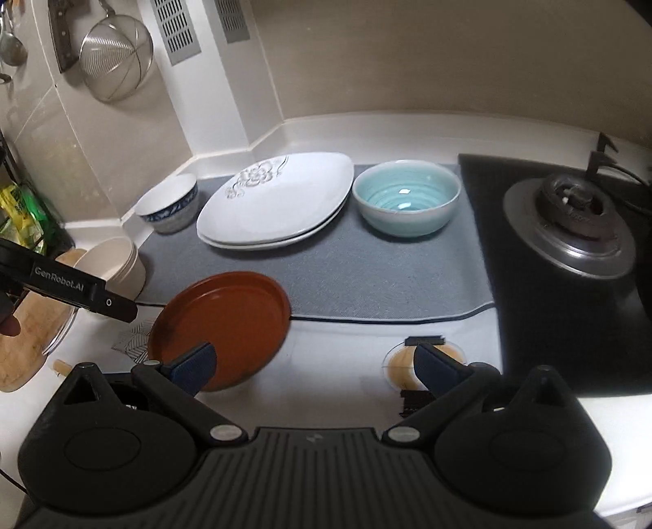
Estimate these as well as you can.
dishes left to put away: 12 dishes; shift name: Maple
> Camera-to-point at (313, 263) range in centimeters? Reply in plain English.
It's roughly 32.9cm from the lens.
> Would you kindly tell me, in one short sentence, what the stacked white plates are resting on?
The stacked white plates are resting on a grey mat.
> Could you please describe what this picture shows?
A black gripper is in front of a kitchen counter that holds plates and bowls on a grey mat, with a gas burner on the right and utensils hanging on the wall.
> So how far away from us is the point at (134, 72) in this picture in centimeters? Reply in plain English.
Around 34.5cm.
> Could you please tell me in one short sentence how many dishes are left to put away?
There are 12 dishes left to put away.
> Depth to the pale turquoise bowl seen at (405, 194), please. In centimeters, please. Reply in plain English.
It's about 35.8cm away.
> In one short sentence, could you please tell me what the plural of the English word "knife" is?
The plural of "knife" is "knives".
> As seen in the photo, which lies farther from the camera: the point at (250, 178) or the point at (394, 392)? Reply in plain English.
The point at (250, 178) is further away.
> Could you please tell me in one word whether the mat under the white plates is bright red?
Grey
